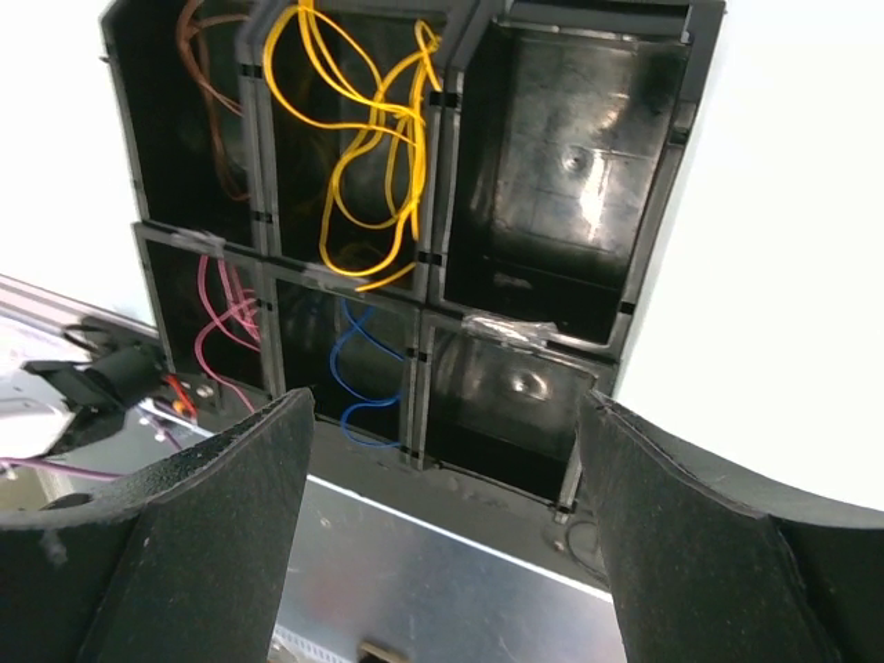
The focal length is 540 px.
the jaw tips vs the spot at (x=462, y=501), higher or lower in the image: higher
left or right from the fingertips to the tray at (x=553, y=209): right
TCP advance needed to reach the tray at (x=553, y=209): 21.0 centimeters
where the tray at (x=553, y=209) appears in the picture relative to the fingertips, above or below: above
